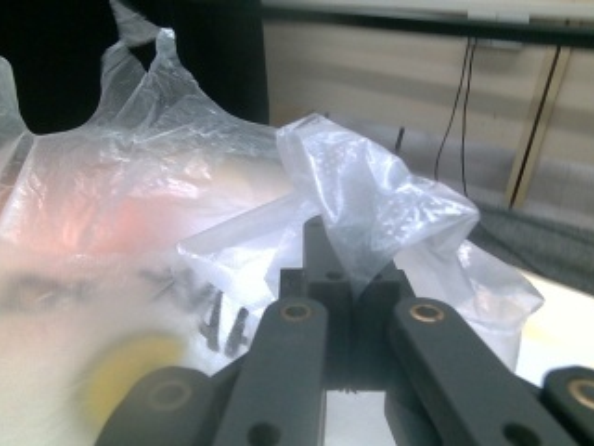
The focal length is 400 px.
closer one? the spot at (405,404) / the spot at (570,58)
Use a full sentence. Out of the spot at (405,404) and the spot at (570,58), closest to the camera is the spot at (405,404).
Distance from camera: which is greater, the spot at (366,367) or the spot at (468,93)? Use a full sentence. Between the spot at (366,367) and the spot at (468,93), the one lying at greater depth is the spot at (468,93).
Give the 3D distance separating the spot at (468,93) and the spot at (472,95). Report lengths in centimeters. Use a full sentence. The spot at (468,93) and the spot at (472,95) are 1.4 cm apart.
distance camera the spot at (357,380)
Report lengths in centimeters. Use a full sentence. Measured from the camera, the spot at (357,380) is 8.3 cm away.
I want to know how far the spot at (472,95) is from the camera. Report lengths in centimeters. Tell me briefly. The spot at (472,95) sits 132.8 cm from the camera.
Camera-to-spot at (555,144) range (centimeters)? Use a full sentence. The estimated depth of the spot at (555,144) from the camera is 128.0 cm.
